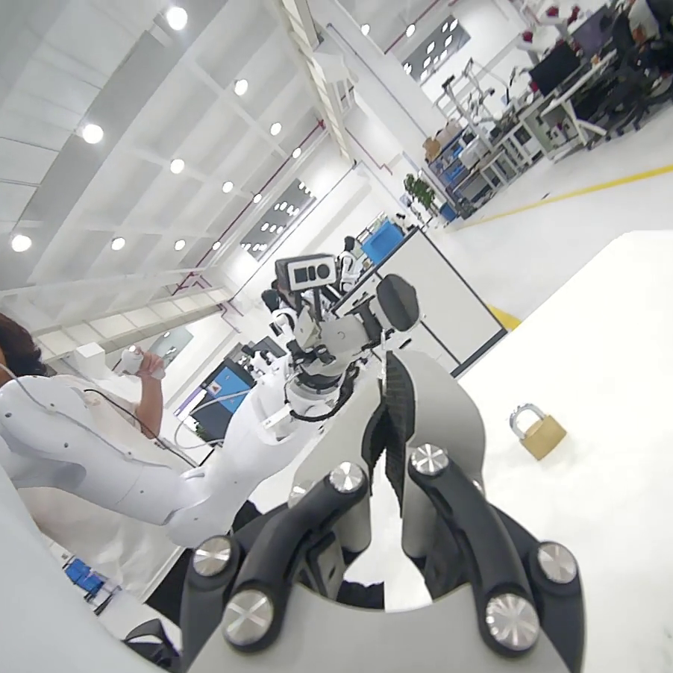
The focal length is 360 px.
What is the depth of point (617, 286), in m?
0.507
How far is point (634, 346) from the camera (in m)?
0.399
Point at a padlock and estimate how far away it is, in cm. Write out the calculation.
Position in the image: (545, 433)
Endpoints: (520, 443), (548, 415)
Apparent size = √((548 - 520)² + (443 - 415)²) = 40 px
True size ≈ 4.1 cm
Distance = focal length × true size / apparent size = 360 × 4.1 / 40 = 36.9 cm
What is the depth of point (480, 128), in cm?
547.2
